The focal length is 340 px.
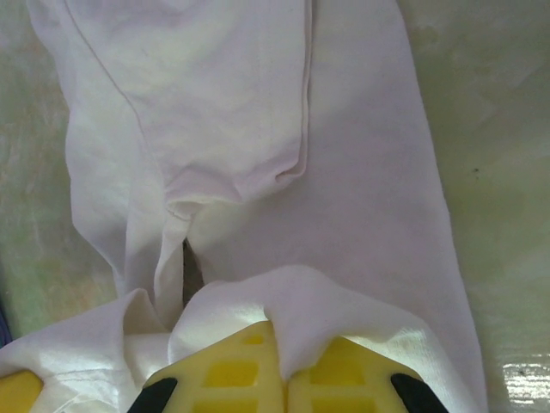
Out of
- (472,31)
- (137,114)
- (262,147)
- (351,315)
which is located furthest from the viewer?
(137,114)

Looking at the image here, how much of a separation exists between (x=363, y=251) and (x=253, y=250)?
6.3cm

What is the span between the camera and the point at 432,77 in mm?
127

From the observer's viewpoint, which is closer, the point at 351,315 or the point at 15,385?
the point at 351,315

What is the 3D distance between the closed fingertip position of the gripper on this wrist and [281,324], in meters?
0.010

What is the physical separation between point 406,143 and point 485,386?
107 mm

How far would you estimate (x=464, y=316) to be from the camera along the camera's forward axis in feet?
0.447

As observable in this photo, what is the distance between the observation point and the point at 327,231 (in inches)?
6.34

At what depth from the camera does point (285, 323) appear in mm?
85

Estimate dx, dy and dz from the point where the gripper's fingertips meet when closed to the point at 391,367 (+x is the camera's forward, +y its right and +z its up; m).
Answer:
(-0.027, 0.021, 0.005)

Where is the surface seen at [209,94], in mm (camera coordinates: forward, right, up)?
(170, -35, 57)

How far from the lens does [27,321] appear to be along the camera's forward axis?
37.9cm

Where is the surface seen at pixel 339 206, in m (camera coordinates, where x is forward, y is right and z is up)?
(0.156, 0.029, 0.000)

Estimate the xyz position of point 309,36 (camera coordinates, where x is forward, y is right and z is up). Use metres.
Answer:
(0.146, 0.014, 0.075)

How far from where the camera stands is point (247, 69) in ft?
0.521

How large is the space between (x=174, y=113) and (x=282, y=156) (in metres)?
0.067

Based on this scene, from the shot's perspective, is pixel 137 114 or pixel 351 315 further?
pixel 137 114

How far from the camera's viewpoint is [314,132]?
156mm

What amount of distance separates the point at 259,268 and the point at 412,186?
92 mm

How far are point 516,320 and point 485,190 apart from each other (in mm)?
52

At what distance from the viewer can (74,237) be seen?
0.289 meters

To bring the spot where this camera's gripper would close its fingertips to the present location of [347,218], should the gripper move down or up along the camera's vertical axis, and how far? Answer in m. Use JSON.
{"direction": "up", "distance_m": 0.031}

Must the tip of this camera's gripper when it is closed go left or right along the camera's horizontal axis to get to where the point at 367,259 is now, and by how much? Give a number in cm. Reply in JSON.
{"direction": "right", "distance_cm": 3.9}

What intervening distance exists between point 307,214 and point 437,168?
6.2 centimetres

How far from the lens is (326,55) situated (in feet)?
0.480

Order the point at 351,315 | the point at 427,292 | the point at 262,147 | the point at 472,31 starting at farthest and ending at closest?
the point at 262,147, the point at 427,292, the point at 472,31, the point at 351,315

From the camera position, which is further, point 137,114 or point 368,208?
point 137,114
